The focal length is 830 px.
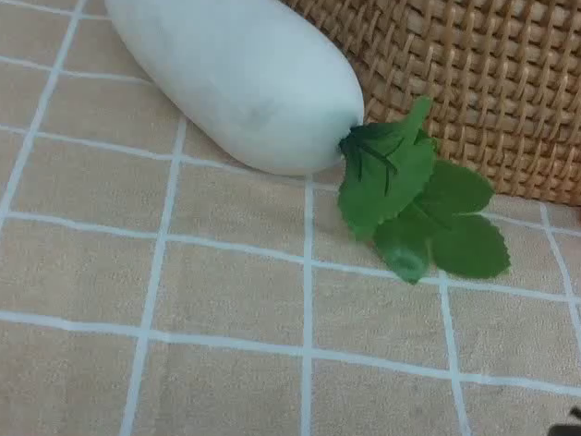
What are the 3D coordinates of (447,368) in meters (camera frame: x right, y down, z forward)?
(0.052, 0.050, 0.273)

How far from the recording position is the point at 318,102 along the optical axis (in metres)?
0.292

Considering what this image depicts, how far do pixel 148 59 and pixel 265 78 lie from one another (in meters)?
0.059

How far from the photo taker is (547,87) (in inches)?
11.52

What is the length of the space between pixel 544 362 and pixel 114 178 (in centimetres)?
16.6

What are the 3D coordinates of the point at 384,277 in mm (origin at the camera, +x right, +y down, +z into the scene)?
(34, 22, 300)

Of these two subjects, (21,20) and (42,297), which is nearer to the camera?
(42,297)

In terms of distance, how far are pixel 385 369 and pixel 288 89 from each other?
0.328 feet

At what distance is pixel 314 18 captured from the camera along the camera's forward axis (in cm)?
33.3

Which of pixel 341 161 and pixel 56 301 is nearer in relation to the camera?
pixel 56 301

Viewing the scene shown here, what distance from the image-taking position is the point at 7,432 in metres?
0.222

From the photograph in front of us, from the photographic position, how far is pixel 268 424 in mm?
241

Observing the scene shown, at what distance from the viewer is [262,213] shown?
311 mm

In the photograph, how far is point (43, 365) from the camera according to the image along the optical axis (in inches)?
9.44

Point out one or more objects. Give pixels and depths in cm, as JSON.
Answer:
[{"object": "radish", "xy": [232, 50], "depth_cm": 29.0}]

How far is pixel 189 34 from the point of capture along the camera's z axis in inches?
11.71

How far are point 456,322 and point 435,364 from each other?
2.3 centimetres
